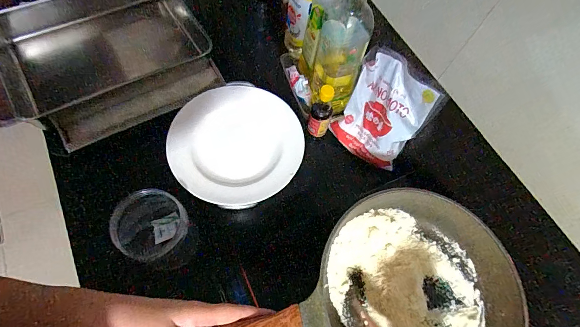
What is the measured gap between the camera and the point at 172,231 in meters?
0.550

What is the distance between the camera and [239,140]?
1.742 ft

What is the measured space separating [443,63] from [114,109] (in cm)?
58.4

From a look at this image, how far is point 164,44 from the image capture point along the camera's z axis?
818 millimetres

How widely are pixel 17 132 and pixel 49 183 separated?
0.284 m

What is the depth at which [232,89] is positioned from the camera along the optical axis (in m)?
0.562

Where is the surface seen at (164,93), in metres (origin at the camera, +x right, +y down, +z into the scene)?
(-0.255, -0.141, 0.644)

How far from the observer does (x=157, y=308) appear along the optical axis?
28.4 centimetres

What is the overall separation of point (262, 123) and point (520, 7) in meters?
0.380

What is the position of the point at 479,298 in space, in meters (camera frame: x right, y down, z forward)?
(0.250, 0.178, 0.417)

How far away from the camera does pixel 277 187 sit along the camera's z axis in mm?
480

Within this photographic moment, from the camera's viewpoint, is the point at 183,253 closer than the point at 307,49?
Yes

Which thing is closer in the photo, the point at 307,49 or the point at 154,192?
the point at 154,192

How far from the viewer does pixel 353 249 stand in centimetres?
42.1

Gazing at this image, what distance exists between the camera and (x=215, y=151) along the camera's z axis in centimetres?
51.8

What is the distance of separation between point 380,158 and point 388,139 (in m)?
0.045

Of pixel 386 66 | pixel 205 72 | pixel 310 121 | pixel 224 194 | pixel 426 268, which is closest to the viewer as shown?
pixel 426 268

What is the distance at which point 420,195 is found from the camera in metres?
0.431

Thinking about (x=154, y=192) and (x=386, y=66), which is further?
(x=386, y=66)

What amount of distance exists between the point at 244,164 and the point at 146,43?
512mm

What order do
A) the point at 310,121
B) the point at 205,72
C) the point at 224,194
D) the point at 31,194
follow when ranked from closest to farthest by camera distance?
1. the point at 224,194
2. the point at 310,121
3. the point at 205,72
4. the point at 31,194

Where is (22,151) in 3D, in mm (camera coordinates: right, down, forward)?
(-1320, -60, 1556)

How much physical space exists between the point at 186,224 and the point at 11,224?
1.495 metres
